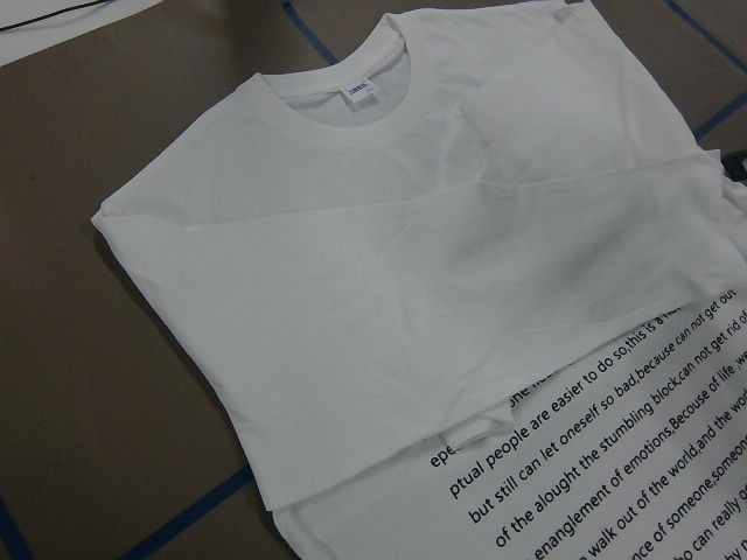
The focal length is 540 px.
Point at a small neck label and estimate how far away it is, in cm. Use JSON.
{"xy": [356, 92], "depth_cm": 49.9}
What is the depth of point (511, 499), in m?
0.378
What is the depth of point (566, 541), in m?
0.373
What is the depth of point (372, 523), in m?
0.360
